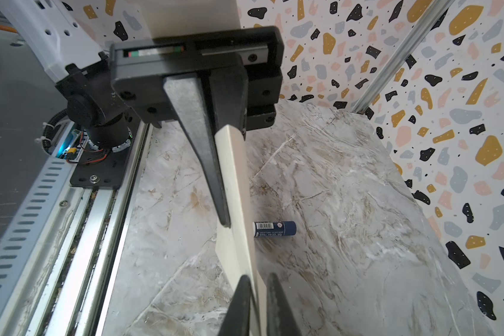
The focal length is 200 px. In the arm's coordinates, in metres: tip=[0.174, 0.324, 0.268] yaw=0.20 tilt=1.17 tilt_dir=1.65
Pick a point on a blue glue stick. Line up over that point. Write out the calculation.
Blue glue stick: pixel (264, 228)
Spot straight below the gripper: (205, 325)
Offset right in the image ≈ 0.081 m
Offset up in the image ≈ 0.133 m
Image right, in the arm's axes = (cos(yaw), sin(yaw)) = (cos(0.20), sin(0.20)) = (0.980, 0.199)
Image up, in the arm's axes = (-sin(yaw), cos(yaw)) = (-0.199, 0.980)
Move = offset right × image right + offset up × image up = 0.081 × (0.980, 0.199) + 0.133 × (-0.199, 0.980) = (0.053, 0.146) m
Target = tip + move = (0.174, 0.324) + (0.053, 0.146) = (0.227, 0.470) m
Distance to move = √(0.053² + 0.146²) = 0.155 m
Lined up to begin with (within 0.02 m)? 0.155 ≥ 0.02, so no
